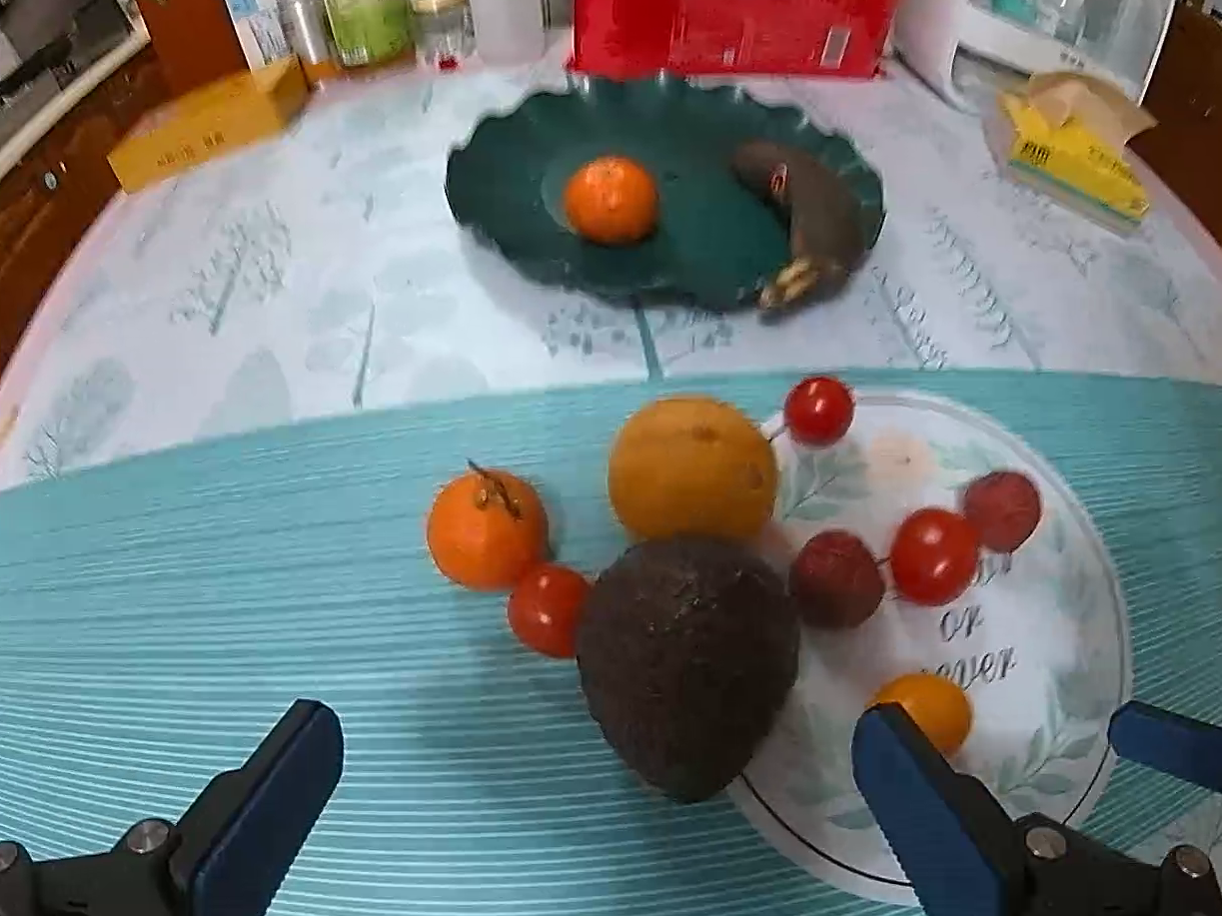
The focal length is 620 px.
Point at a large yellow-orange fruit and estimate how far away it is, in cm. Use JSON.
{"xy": [689, 469], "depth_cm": 17.2}
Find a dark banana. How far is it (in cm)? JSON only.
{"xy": [805, 217], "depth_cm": 22.7}
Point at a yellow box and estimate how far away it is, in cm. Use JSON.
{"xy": [206, 122], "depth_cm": 36.1}
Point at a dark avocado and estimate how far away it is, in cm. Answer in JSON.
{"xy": [689, 663], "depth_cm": 14.3}
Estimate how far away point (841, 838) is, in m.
0.17
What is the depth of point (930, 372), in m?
0.25
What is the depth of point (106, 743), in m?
0.18
